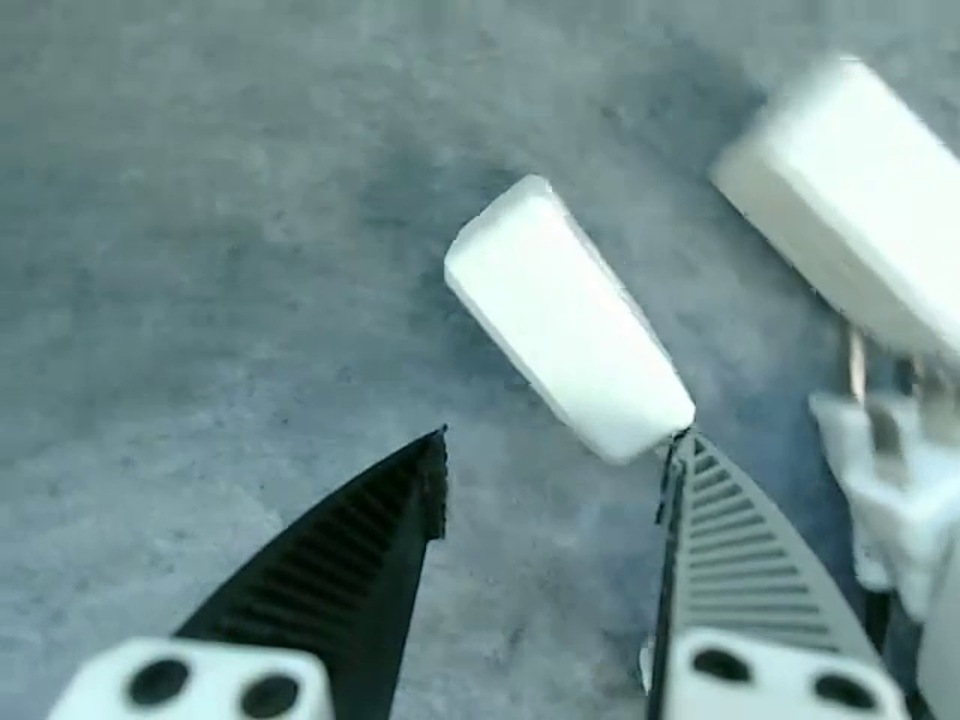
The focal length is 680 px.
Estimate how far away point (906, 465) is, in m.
0.129
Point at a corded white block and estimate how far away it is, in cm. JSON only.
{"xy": [891, 449], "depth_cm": 13.3}
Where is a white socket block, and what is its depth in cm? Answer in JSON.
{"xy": [521, 266], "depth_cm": 12.1}
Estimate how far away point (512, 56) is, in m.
0.132
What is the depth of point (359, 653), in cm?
8.5
